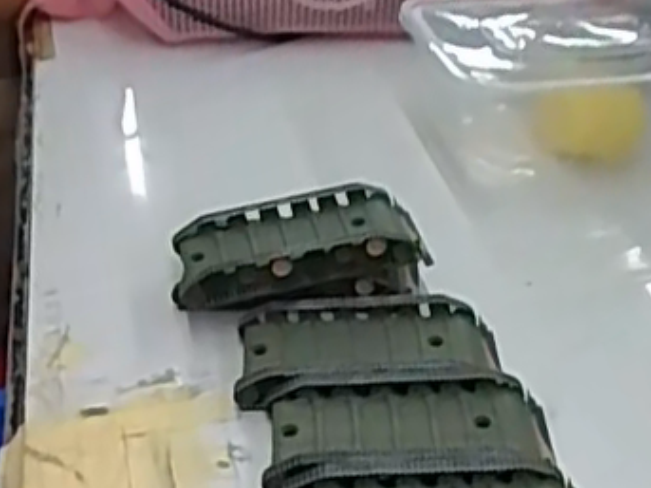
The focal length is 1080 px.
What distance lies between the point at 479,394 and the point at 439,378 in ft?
0.050

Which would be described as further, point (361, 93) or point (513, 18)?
point (361, 93)

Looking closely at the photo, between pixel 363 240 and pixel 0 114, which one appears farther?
pixel 0 114

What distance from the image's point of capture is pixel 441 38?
54.6 cm

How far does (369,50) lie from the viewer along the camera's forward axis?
64.5 centimetres

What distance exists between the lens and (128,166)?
534 mm

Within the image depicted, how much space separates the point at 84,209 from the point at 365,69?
0.681 feet

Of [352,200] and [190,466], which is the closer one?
[190,466]

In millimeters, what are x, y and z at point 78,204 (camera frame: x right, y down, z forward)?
(-115, -18, 509)

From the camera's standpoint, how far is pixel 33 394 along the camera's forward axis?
0.399 metres

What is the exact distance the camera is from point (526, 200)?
0.504 metres

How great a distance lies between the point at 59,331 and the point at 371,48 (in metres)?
0.296

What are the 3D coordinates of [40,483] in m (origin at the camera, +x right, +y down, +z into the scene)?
(-0.095, 0.080, 0.365)

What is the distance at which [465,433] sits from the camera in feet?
1.182

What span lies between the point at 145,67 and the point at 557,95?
25.3 centimetres

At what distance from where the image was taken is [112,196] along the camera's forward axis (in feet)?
1.669

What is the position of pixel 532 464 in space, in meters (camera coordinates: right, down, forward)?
(0.067, 0.071, 0.346)

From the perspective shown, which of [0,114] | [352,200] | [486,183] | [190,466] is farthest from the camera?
[0,114]

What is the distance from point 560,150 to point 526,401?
0.178m

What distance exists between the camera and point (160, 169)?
1.859 ft

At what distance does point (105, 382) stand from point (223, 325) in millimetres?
50

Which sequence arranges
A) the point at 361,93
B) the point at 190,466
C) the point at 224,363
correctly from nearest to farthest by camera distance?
the point at 190,466 → the point at 224,363 → the point at 361,93

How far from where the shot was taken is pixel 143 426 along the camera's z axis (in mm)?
386
